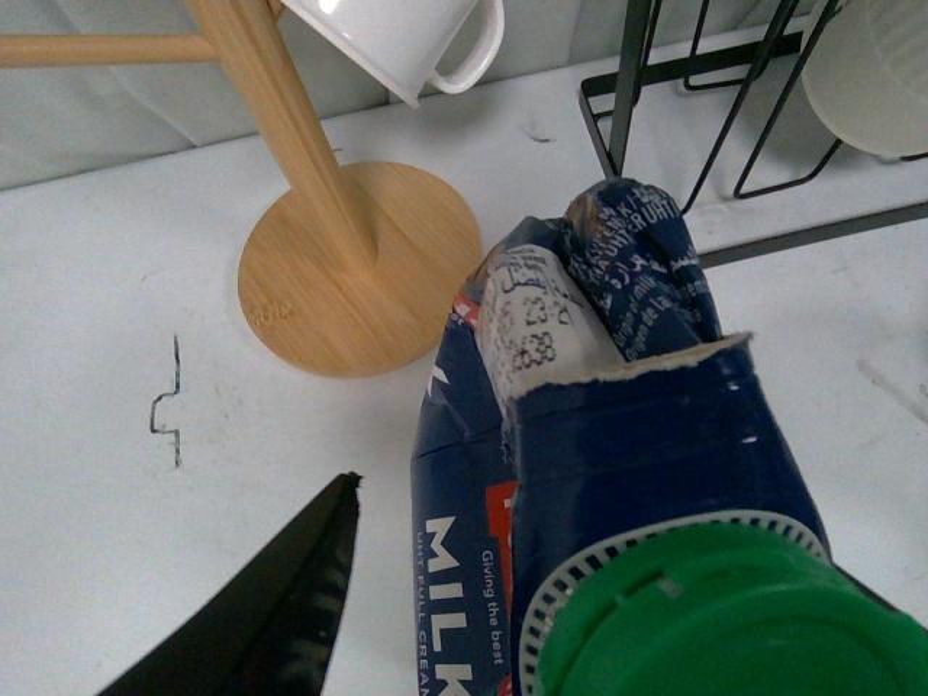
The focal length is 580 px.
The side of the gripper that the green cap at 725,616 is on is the right.
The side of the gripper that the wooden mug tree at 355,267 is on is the left.
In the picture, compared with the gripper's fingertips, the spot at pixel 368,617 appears lower.
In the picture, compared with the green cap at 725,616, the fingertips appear higher.
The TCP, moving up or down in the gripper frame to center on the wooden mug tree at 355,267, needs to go 35 mm down.
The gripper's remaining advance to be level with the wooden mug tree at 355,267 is 190 mm.
